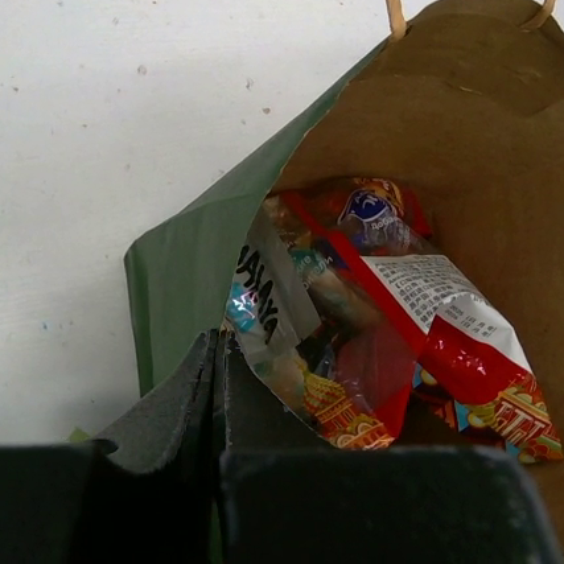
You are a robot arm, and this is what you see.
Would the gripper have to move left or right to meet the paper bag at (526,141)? Right, that's it.
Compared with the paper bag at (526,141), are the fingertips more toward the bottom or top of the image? The fingertips are closer to the bottom edge than the paper bag at (526,141).
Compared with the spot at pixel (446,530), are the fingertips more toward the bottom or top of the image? The fingertips are closer to the top edge than the spot at pixel (446,530).
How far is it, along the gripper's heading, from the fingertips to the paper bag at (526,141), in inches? Looks like 4.7 inches.
